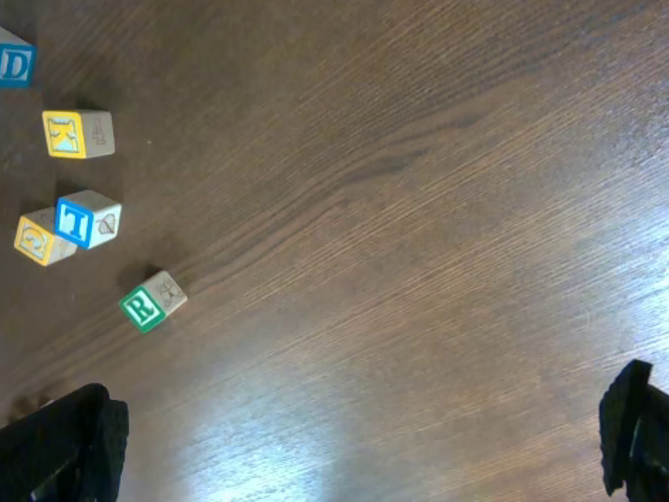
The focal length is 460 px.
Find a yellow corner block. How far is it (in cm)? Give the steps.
Pixel: (63, 121)
Edge pixels: (61, 110), (67, 158)
Size in pixels = √((67 − 61)² + (158 − 110)²) = 48 px
Actual size ≈ 3.1 cm
Depth = focal length × actual size ÷ size in pixels = 460 × 3.1 ÷ 48 = 29.7 cm
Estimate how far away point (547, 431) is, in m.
0.330
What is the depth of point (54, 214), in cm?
35.0
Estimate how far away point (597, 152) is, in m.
0.267
